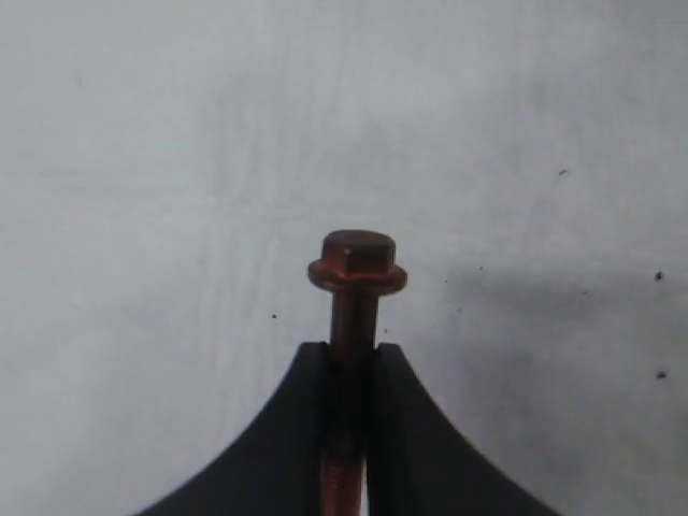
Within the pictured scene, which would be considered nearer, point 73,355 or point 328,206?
point 328,206

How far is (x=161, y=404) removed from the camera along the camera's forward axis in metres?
0.232

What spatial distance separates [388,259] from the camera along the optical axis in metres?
0.099

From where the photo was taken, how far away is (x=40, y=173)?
0.239 metres

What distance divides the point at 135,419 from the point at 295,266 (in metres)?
0.106

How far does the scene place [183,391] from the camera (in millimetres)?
228

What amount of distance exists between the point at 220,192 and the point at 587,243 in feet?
0.449

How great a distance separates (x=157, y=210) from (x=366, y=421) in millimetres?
152

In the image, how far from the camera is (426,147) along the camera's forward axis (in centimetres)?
18.6

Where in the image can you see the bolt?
[357,261]

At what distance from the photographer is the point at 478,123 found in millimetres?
180

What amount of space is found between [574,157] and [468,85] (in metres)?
0.042

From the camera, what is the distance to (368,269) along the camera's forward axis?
0.098m

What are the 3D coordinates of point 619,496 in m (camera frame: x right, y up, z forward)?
(0.093, -0.088, 0.178)

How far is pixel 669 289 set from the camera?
0.549 ft

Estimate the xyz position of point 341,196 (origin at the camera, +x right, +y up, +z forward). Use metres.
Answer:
(-0.001, 0.015, 0.197)

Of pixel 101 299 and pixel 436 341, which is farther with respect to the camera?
pixel 101 299

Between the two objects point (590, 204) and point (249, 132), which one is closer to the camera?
point (590, 204)
